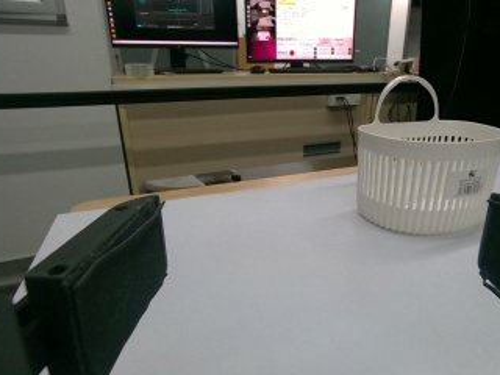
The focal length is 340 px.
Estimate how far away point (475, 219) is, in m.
0.360
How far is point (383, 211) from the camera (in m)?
0.361
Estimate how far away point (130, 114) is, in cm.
132.8
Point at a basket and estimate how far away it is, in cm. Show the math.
Location: (430, 177)
Opposite edges: (358, 140), (495, 178)
Size in the image = sqrt((495 - 358)^2 + (178 - 140)^2) = 142 px
True size ≈ 14.5 cm
Distance = focal length * true size / size in the image = 340 * 14.5 / 142 = 34.7 cm
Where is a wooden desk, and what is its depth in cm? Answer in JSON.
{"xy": [250, 117], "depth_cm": 151.8}
